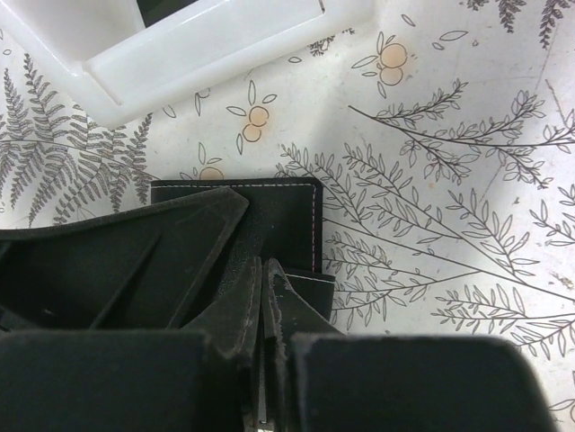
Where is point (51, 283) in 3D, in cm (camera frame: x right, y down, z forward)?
(-7.7, 2.2, 12.2)

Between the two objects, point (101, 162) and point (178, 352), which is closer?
point (178, 352)

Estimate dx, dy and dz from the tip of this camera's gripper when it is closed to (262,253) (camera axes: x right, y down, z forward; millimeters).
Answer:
(-2, -3, 24)

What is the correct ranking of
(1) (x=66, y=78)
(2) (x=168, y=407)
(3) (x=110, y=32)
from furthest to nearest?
(3) (x=110, y=32) > (1) (x=66, y=78) > (2) (x=168, y=407)

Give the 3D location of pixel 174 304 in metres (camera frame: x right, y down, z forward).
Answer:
(-0.041, 0.032, 0.138)

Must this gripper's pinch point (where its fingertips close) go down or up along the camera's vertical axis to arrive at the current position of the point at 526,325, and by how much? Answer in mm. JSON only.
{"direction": "down", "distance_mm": 20}

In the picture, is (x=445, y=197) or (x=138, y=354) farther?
(x=445, y=197)

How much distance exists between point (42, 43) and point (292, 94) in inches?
3.84

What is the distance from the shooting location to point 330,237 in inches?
6.60

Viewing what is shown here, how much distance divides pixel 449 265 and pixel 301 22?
10.5 cm

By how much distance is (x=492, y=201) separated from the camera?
0.148 m

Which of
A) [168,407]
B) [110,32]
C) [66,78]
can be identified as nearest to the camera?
[168,407]

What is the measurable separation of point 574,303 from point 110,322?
0.529 ft

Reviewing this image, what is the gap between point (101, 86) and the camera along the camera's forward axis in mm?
150

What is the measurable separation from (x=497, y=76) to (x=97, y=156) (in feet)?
0.621

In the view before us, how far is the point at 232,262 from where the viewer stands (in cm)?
17.4

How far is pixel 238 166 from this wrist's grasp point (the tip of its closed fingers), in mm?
54

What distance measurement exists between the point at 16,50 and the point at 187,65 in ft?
0.485

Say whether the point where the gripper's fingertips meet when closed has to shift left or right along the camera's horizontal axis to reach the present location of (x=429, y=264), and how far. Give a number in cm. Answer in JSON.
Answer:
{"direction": "right", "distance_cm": 6.5}

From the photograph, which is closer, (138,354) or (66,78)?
(138,354)

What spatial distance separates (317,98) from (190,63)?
5.4 cm

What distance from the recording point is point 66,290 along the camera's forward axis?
0.404 ft

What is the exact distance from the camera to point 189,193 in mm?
186

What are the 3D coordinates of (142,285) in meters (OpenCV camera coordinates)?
(-0.052, 0.025, 0.134)

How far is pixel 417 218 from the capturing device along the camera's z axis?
157 mm

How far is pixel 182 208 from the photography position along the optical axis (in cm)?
15.2

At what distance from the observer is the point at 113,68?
0.480ft
